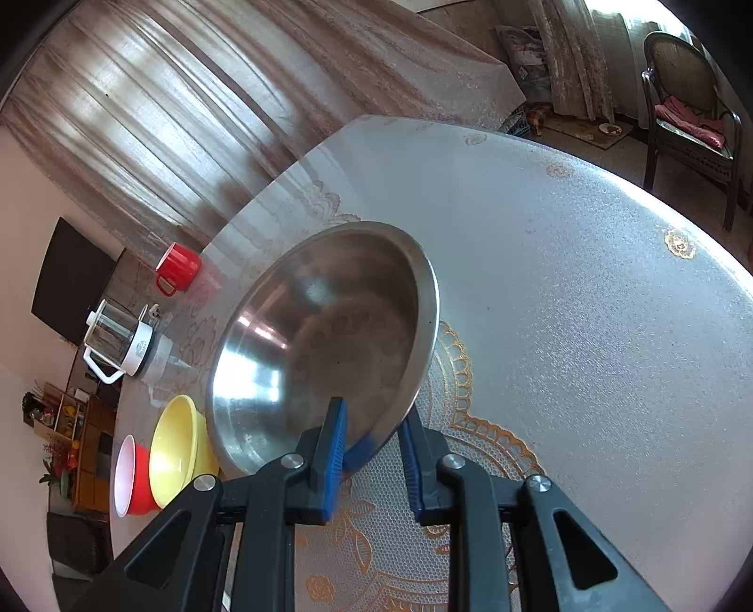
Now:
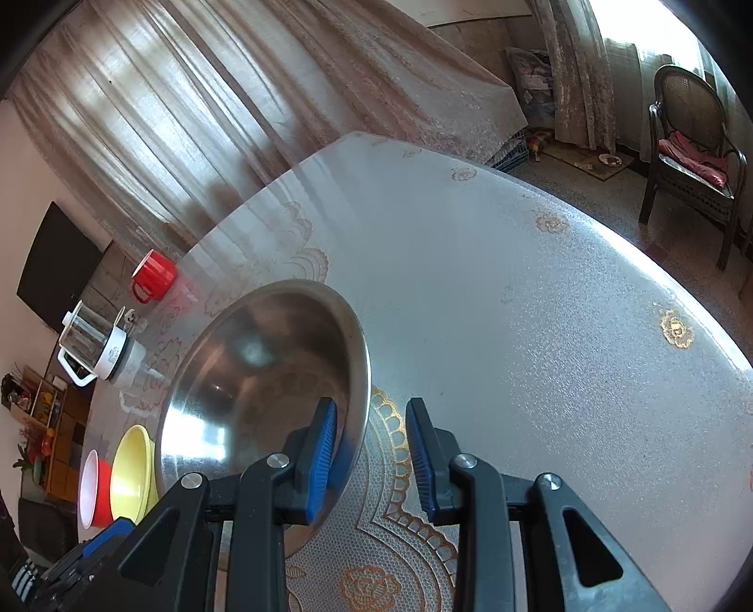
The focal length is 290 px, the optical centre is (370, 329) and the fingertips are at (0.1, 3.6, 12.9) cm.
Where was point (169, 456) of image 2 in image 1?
[222, 406]
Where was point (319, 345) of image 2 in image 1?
[371, 282]
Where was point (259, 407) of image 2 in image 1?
[310, 354]
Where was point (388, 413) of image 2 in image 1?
[451, 342]
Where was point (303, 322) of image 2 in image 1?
[353, 262]
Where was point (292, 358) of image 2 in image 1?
[341, 300]
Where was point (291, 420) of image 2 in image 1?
[345, 358]
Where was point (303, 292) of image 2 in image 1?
[351, 232]
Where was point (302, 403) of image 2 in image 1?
[355, 340]
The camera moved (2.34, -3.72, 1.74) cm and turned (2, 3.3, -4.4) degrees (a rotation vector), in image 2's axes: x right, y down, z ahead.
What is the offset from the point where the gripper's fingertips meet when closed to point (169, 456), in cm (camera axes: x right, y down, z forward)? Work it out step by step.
Match in image 1: (222, 406)
Lens distortion: too large to triangulate
Depth ≈ 13.9 cm
Right of the camera ≈ -12.8 cm
Down from the camera ≈ 8.2 cm
From the fingertips = (right, down, depth) - fingertips = (-12.8, 8.2, 13.9) - (0.1, 3.6, 12.9) = (-12.9, 4.6, 1.0) cm
Between the fingers? no
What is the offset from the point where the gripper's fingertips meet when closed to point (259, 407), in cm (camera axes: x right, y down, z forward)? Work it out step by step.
Match in image 1: (310, 354)
Lens distortion: too large to triangulate
Depth ≈ 18.4 cm
Right of the camera ≈ -7.6 cm
Down from the camera ≈ 5.4 cm
From the fingertips = (right, down, depth) - fingertips = (-7.6, 5.4, 18.4) - (0.1, 3.6, 12.9) = (-7.7, 1.8, 5.5) cm
Between the fingers? no
